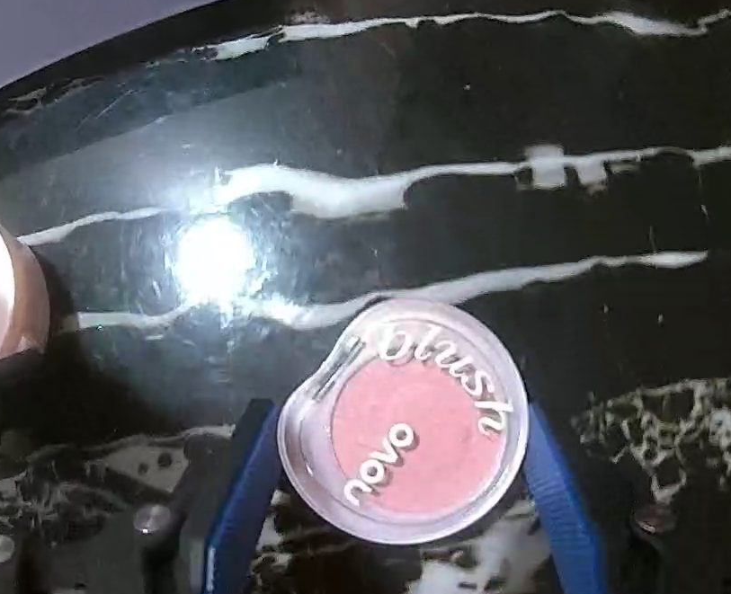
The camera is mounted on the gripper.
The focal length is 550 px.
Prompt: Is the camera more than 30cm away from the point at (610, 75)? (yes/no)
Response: no

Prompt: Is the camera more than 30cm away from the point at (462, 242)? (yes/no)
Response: no

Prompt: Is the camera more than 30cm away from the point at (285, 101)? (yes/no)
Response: no

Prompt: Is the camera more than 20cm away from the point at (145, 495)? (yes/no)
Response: no

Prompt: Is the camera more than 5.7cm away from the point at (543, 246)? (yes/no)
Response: yes

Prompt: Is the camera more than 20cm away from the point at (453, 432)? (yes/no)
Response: no

